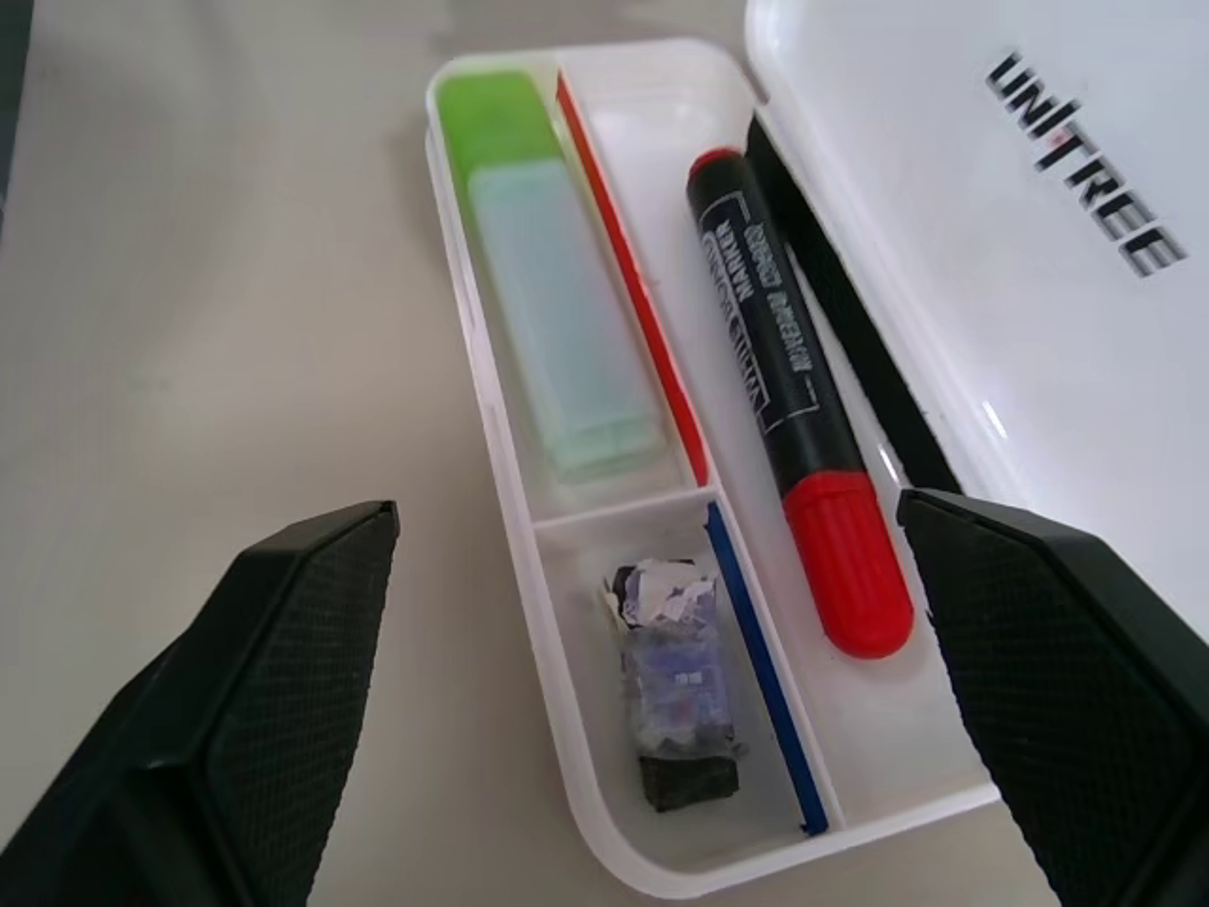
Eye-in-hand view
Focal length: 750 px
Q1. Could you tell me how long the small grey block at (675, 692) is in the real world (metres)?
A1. Probably 0.039 metres.

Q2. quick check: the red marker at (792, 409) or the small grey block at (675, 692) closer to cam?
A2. I'd say the small grey block.

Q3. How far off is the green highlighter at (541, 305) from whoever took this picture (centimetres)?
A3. Around 15.9 centimetres.

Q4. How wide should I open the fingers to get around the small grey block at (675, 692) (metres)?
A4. 0.016 metres or so.

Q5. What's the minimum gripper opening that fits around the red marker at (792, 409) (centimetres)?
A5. Best guess: 1.7 centimetres.

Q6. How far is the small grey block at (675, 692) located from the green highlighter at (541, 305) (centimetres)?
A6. Looks like 8.4 centimetres.

